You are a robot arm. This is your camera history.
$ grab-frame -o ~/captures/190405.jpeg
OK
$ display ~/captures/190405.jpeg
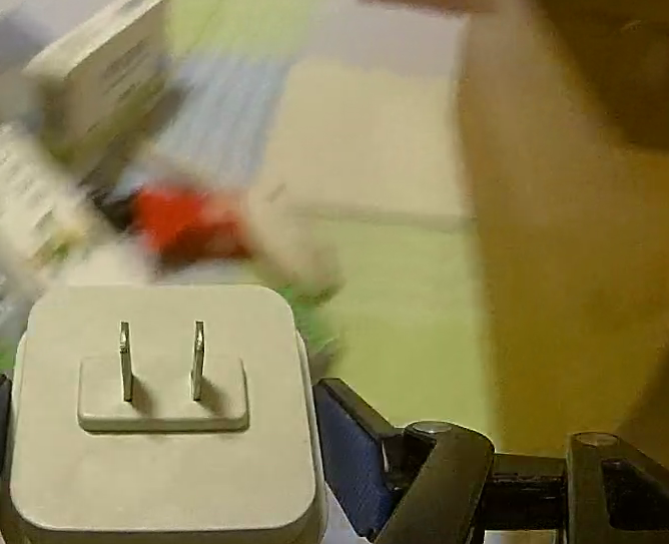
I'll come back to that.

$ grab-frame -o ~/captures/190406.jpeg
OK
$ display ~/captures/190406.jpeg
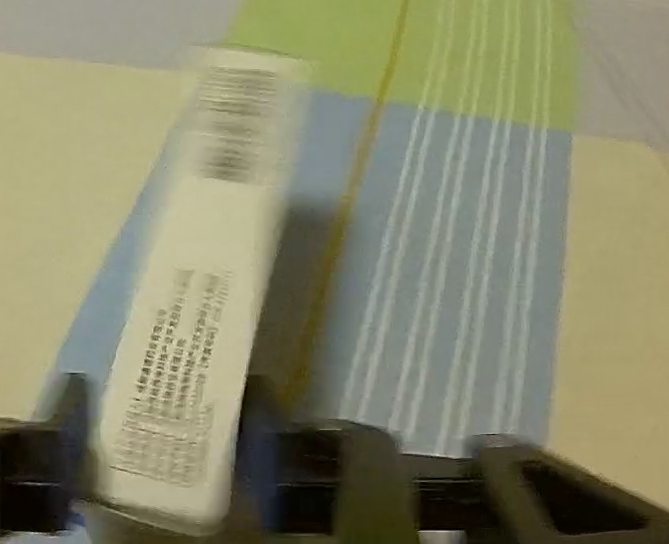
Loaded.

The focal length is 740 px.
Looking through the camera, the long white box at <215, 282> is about 119 mm away.
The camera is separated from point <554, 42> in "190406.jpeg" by 302 mm.
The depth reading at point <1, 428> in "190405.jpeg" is 104 mm.
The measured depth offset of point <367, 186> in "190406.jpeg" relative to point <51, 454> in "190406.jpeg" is 158 mm.
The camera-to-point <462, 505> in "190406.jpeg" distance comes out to 91 mm.
